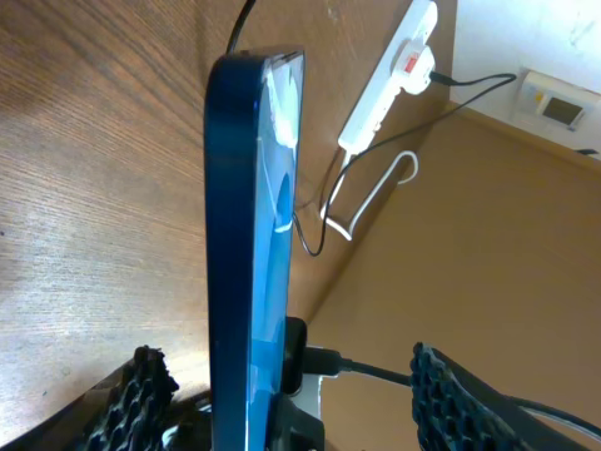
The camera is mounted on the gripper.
The distance between the camera and point 351,202 comes out to 74 centimeters.
From the look of it, point 117,193 is 27 centimeters from the camera.
Point 544,247 is at a depth of 85 centimeters.
The distance between the lens and point 432,402 is 9 centimeters.
Seen from the camera, point 336,127 lies at a depth of 52 centimeters.
In this image, the depth of point 415,208 is roughly 96 centimeters.
In this image, the depth of point 415,219 is roughly 96 centimeters.
